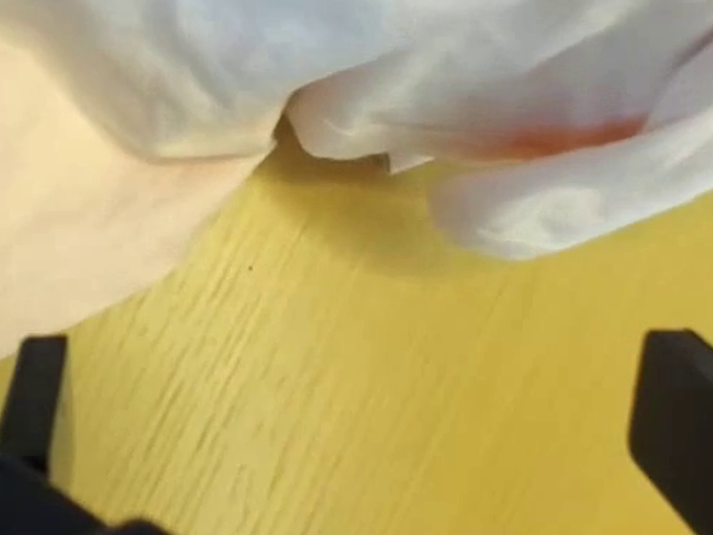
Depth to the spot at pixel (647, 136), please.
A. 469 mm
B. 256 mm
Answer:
B.
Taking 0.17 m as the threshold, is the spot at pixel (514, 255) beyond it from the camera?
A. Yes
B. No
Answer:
A.
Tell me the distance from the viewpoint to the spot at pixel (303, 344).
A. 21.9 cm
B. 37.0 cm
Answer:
B.
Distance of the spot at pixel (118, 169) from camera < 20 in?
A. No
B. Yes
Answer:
B.
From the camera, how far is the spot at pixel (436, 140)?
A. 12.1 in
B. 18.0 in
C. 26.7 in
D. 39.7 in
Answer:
A.
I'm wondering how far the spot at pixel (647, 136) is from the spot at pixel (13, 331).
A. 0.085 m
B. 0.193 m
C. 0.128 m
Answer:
B.
